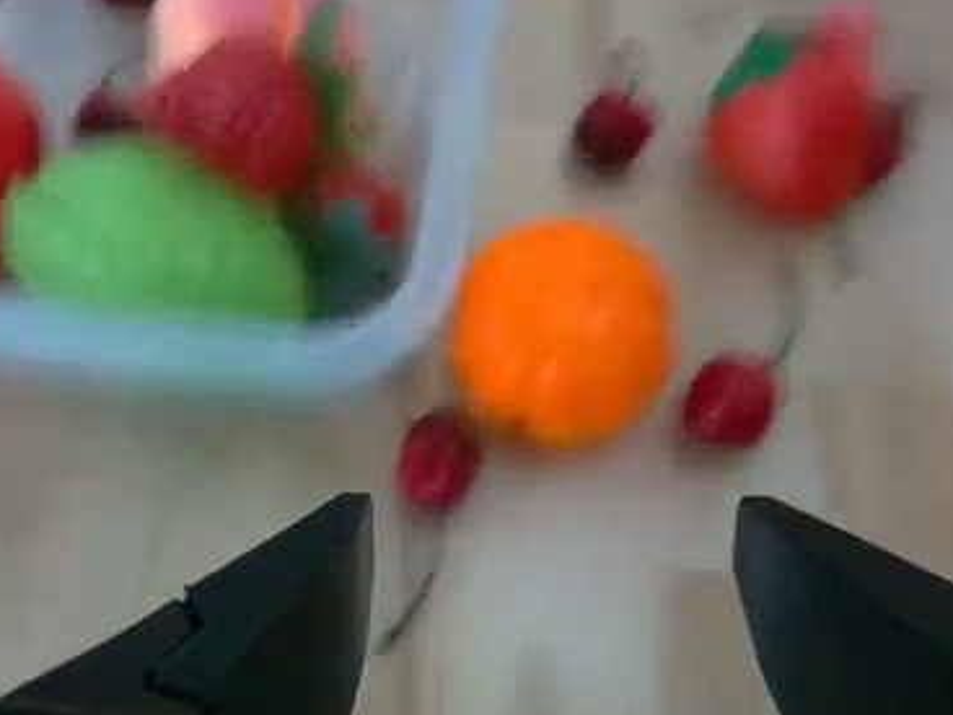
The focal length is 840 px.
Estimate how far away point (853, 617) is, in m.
0.078
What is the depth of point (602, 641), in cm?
19.2
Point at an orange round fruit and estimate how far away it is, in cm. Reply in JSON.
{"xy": [563, 301], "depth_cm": 18.2}
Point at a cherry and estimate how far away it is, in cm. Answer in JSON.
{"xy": [436, 470], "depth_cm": 19.2}
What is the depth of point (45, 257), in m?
0.167
